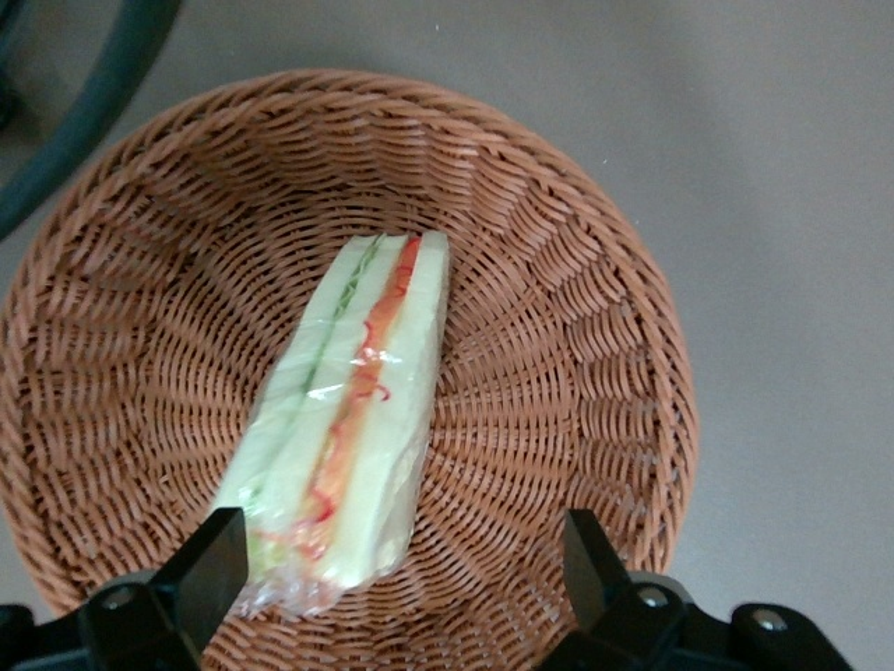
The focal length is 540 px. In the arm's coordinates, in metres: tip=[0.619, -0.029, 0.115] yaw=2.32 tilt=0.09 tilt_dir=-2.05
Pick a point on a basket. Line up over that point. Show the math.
Basket: at (162, 287)
Going straight down, the gripper lands at: (414, 500)
Offset right in the picture ≈ -0.127 m
Offset up in the picture ≈ 0.073 m
Picture right, in the arm's axes = (cos(yaw), sin(yaw)) = (cos(2.32), sin(2.32)) = (-0.681, 0.732)
Picture up, in the arm's axes = (-sin(yaw), cos(yaw)) = (-0.732, -0.681)
Move = offset right · picture right + offset up · picture up = -0.127 · (-0.681, 0.732) + 0.073 · (-0.732, -0.681) = (0.033, -0.143) m
New position = tip + move = (0.619, -0.029) + (0.033, -0.143) = (0.652, -0.172) m
Distance to move = √(0.033² + (-0.143)²) = 0.147 m
Lined up already (within 0.02 m)? 0.147 ≥ 0.02, so no
